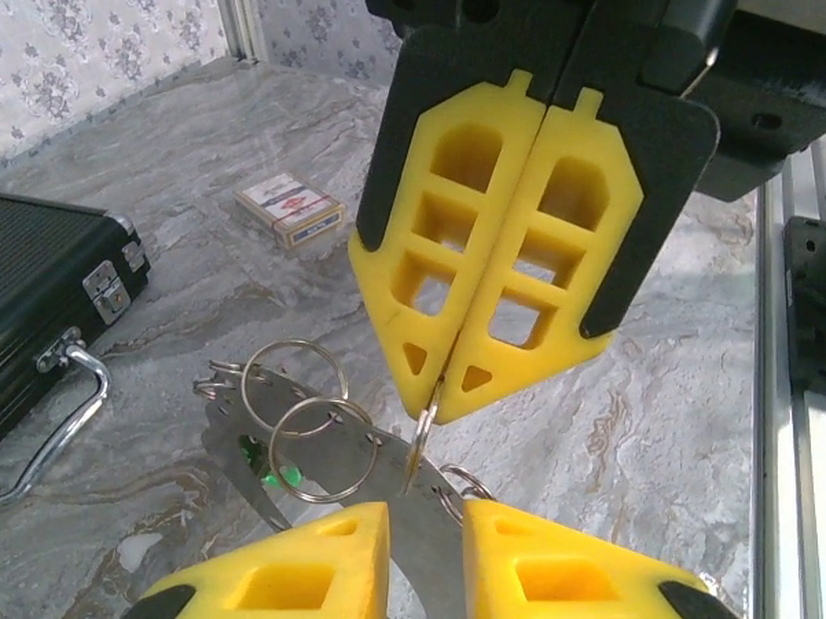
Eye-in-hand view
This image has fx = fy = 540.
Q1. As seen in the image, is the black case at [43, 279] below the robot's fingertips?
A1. No.

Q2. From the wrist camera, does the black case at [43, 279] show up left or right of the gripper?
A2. Should be left.

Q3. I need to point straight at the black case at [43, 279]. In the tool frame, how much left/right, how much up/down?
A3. Go 23.4 centimeters left and 4.4 centimeters down.

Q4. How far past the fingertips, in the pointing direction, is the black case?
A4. The black case is 23.9 centimeters ahead.

